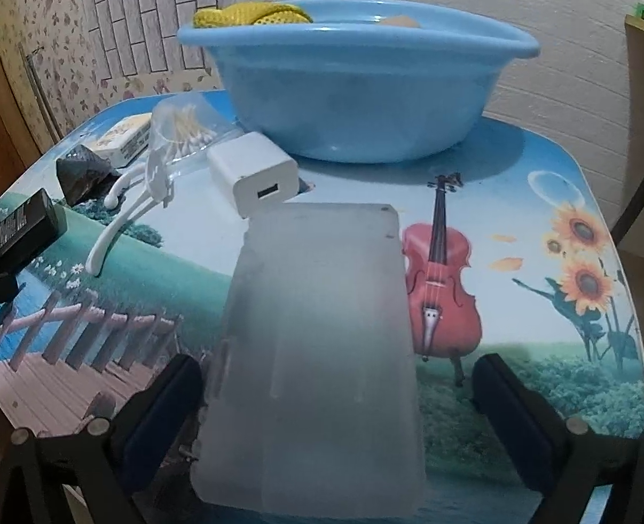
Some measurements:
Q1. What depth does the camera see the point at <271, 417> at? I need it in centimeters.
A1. 9.9 centimeters, roughly.

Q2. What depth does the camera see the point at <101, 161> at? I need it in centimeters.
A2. 19.3 centimeters, roughly.

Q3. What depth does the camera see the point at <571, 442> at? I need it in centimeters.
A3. 5.1 centimeters, roughly.

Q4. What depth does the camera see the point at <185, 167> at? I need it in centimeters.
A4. 21.0 centimeters, roughly.

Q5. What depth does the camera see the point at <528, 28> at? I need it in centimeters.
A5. 44.1 centimeters, roughly.

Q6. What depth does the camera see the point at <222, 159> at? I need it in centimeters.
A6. 17.0 centimeters, roughly.

